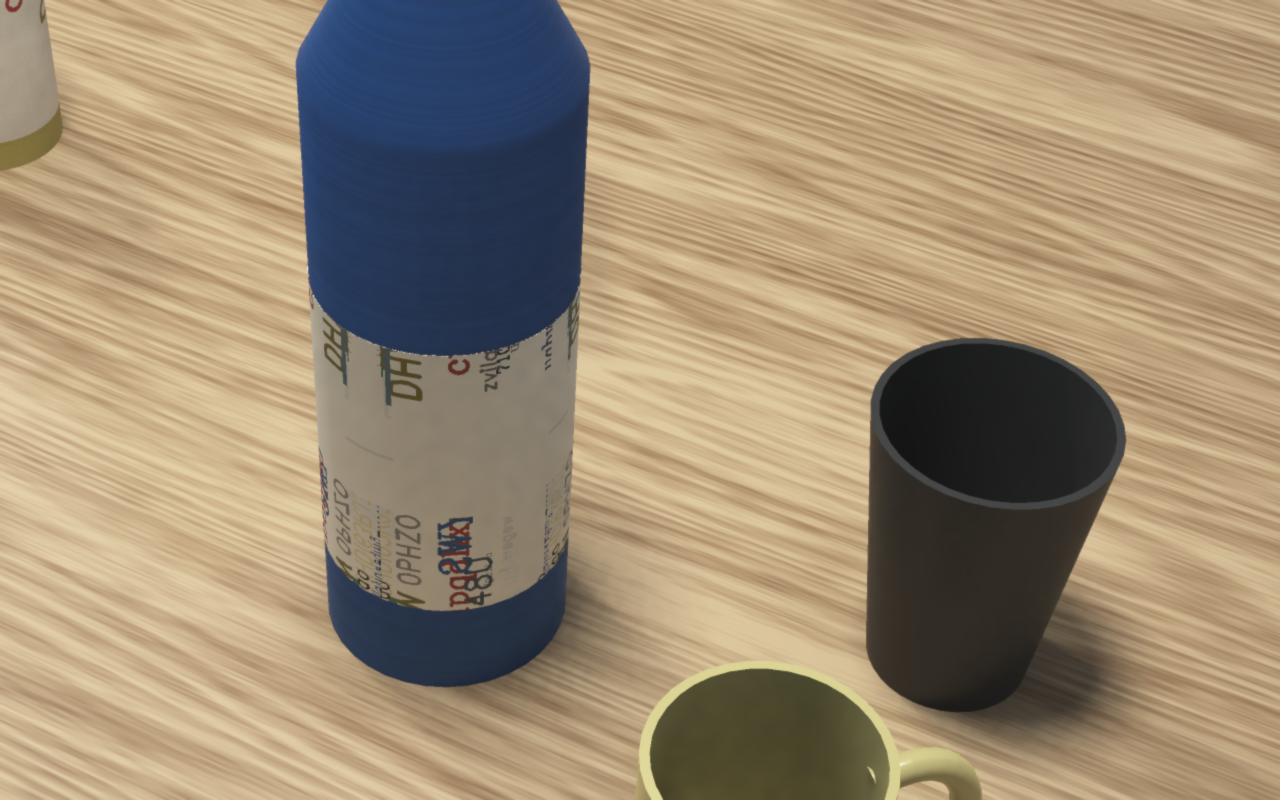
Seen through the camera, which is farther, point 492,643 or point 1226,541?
point 1226,541

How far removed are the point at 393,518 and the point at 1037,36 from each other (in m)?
0.547

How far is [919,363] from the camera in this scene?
0.738 m

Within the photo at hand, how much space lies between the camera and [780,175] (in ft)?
3.305

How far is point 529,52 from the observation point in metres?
0.612

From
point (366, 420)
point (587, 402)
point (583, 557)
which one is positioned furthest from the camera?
point (587, 402)

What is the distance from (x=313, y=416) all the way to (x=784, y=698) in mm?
296

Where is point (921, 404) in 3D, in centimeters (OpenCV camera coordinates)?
(9.9, 0.2, 75.0)

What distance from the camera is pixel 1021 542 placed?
0.693 meters

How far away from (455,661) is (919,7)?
1.723ft

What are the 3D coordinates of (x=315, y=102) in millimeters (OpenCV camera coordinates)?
(-94, -86, 619)

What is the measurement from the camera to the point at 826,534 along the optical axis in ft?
2.722

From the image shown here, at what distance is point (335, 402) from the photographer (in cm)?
69.2

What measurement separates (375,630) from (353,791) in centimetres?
5.8

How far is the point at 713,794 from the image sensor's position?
669 mm

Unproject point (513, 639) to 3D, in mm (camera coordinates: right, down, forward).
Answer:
(-45, 85, 757)

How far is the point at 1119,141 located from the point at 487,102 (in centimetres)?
52.0

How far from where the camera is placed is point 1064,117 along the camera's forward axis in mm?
1058

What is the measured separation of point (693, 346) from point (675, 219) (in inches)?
3.54

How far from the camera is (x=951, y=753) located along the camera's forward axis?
0.634m

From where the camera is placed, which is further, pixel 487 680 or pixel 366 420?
pixel 487 680

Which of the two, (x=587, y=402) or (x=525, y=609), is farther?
(x=587, y=402)

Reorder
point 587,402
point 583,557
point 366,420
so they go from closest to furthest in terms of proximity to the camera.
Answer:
point 366,420 → point 583,557 → point 587,402
